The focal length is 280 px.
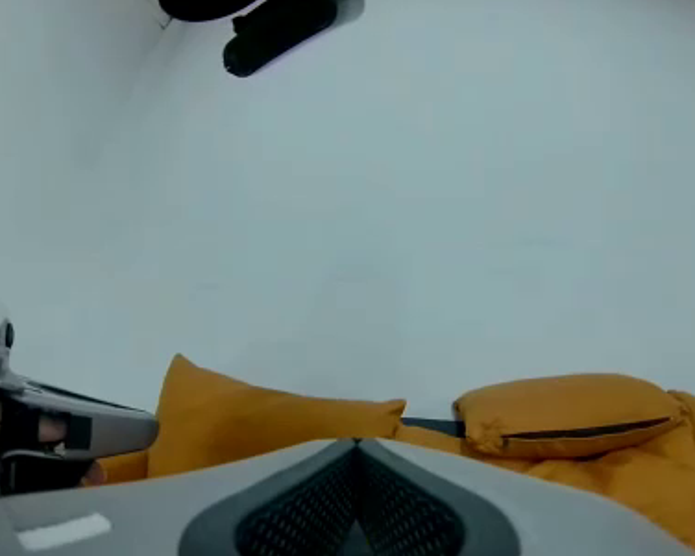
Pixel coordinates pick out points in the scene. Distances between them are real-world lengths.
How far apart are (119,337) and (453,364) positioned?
1.082 metres

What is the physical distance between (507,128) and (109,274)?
1386 millimetres

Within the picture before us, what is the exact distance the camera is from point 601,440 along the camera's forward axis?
10.11 inches

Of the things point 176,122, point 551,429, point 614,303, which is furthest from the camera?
point 176,122

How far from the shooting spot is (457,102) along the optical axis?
60.8cm

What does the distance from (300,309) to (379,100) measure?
58.1 cm

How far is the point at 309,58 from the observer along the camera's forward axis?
2.686 ft

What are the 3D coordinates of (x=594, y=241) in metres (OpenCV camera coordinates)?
(0.493, -0.085, 0.445)

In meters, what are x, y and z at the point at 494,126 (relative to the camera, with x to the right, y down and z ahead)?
(0.335, -0.360, 0.564)

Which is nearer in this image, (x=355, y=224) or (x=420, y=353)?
(x=420, y=353)

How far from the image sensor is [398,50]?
2.319 feet

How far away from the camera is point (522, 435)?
0.953 ft

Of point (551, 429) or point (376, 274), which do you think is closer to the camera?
point (551, 429)

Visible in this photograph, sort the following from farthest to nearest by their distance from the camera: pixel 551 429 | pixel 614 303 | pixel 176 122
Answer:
pixel 176 122 → pixel 614 303 → pixel 551 429

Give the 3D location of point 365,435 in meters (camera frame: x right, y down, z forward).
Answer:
(0.024, 0.224, 0.359)

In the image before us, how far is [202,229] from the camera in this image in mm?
782

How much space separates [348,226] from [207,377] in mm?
440

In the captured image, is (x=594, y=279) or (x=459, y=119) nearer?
(x=594, y=279)

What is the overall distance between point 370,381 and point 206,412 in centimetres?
32.0

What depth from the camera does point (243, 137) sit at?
2.679 ft

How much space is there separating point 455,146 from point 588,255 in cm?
37.0

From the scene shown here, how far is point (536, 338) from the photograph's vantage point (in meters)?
0.451

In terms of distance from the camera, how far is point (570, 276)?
0.451 m
